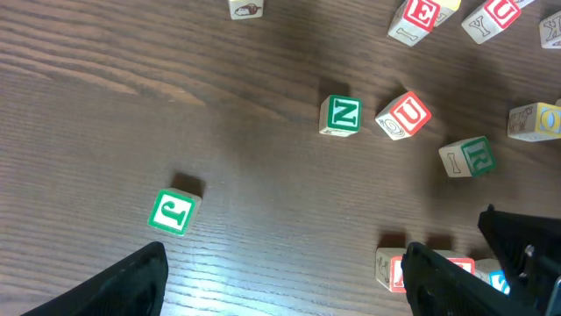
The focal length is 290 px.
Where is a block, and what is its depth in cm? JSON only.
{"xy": [176, 205], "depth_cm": 22.3}
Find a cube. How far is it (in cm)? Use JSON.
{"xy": [342, 108], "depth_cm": 24.4}
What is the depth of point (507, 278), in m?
0.202
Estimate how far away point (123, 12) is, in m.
0.259
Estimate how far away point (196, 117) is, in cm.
26.0
